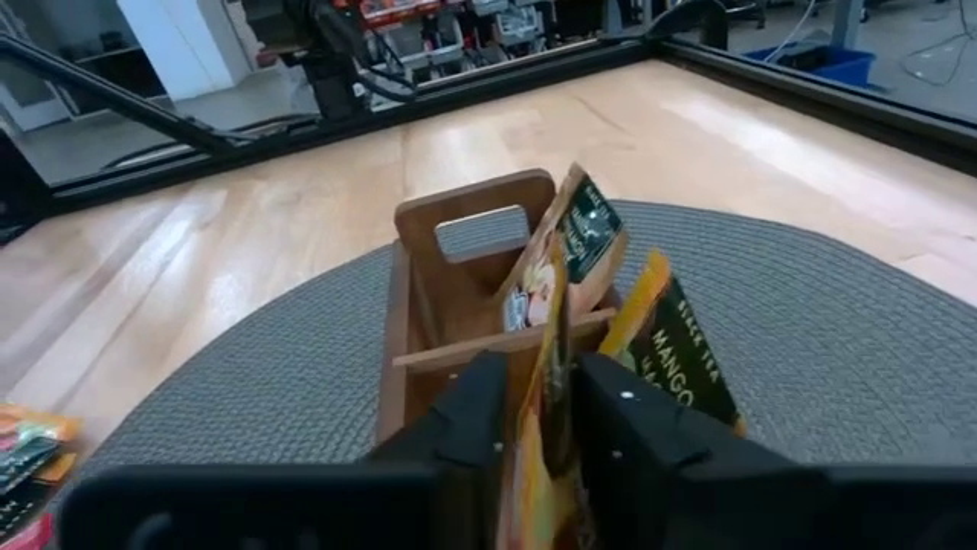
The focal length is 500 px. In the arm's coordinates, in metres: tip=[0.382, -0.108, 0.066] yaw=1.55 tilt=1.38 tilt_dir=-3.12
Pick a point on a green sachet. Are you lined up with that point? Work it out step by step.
Green sachet: pixel (582, 229)
Where the gripper would land if it went straight down: (577, 548)
Gap right in the picture ≈ 0.019 m
Gap up in the picture ≈ 0.067 m
Picture right, in the arm's axes = (cos(yaw), sin(yaw)) = (cos(1.55), sin(1.55)) = (0.021, 1.000)
Picture up, in the arm's axes = (-sin(yaw), cos(yaw)) = (-1.000, 0.021)
Move = gap right × picture right + gap up × picture up = 0.019 × (0.021, 1.000) + 0.067 × (-1.000, 0.021) = (-0.067, 0.020) m
Goal = tip + move = (0.382, -0.108) + (-0.067, 0.020) = (0.315, -0.088) m
Distance to move = √((-0.067)² + 0.020²) = 0.070 m
Lined up (within 0.02 m)? 0.070 ≥ 0.02, so no
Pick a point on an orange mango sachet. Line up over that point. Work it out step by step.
Orange mango sachet: pixel (681, 359)
Where the gripper would land if it went straight down: (577, 548)
Gap right in the picture ≈ 0.033 m
Gap up in the picture ≈ 0.007 m
Picture right, in the arm's axes = (cos(yaw), sin(yaw)) = (cos(1.55), sin(1.55)) = (0.021, 1.000)
Picture up, in the arm's axes = (-sin(yaw), cos(yaw)) = (-1.000, 0.021)
Move = gap right × picture right + gap up × picture up = 0.033 × (0.021, 1.000) + 0.007 × (-1.000, 0.021) = (-0.006, 0.033) m
Goal = tip + move = (0.382, -0.108) + (-0.006, 0.033) = (0.376, -0.075) m
Distance to move = √((-0.006)² + 0.033²) = 0.034 m
Lined up to begin with (within 0.02 m)? 0.034 ≥ 0.02, so no
